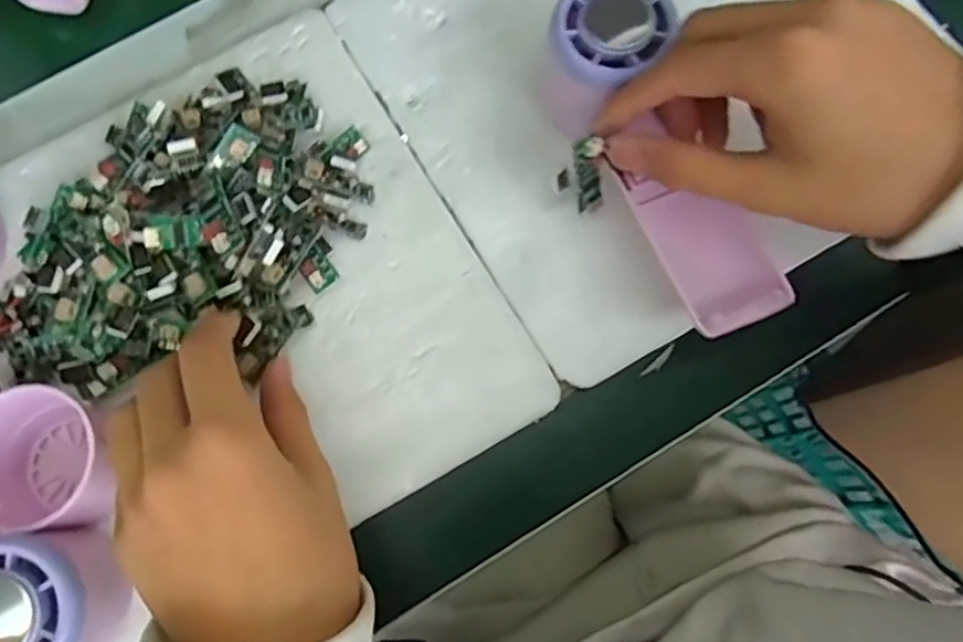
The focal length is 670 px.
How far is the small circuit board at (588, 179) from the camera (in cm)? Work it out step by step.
Opposite edges: (588, 136), (588, 211)
Actual size ≈ 3.4 cm
Apparent size = 211 - 136 = 75 px
Distance = focal length · actual size / apparent size = 670 · 3.4 / 75 = 30.4 cm
